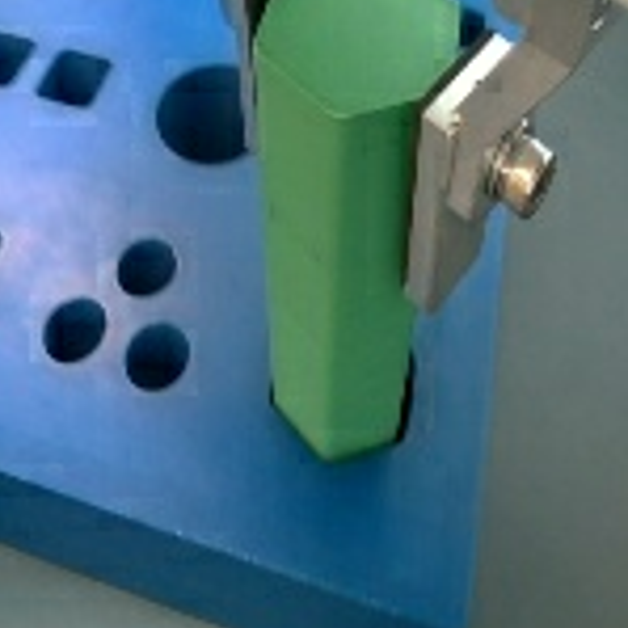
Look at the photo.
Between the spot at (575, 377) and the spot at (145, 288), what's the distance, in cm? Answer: Just about 16.2cm.
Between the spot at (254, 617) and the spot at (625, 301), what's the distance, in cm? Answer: Just about 18.1cm.
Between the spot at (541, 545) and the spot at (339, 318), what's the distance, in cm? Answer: Just about 12.2cm.
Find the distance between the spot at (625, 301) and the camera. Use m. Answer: Around 0.270m.
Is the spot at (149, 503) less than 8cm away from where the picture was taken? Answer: nope
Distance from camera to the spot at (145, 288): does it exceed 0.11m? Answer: yep
